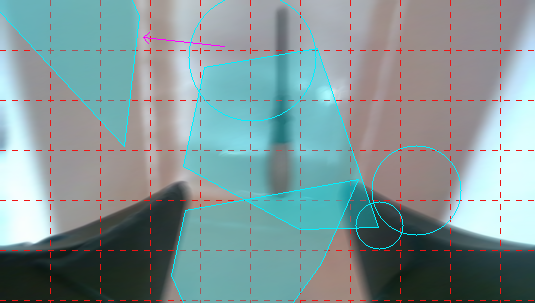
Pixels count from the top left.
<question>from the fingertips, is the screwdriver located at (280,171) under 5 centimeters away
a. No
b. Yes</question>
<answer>a</answer>
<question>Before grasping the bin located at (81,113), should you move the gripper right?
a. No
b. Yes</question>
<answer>a</answer>
